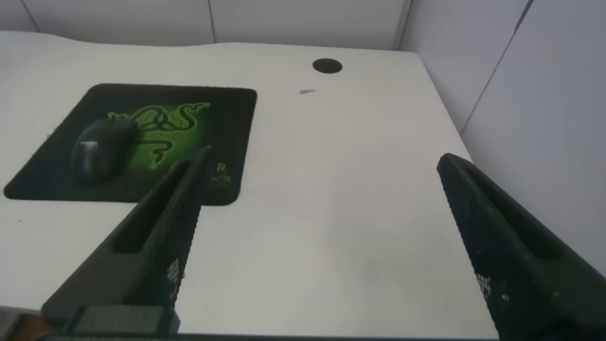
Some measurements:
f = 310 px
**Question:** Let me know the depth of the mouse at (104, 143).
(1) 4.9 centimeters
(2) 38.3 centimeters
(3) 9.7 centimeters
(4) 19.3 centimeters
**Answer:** 2

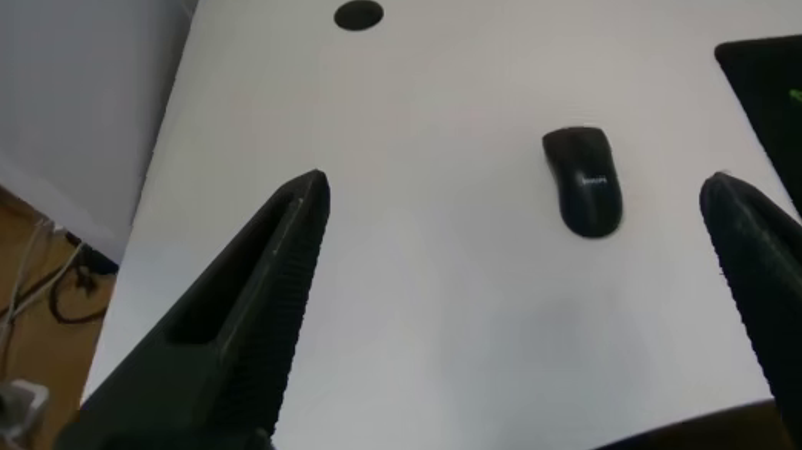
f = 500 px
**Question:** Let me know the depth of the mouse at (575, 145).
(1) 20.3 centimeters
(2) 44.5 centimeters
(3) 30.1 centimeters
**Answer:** 2

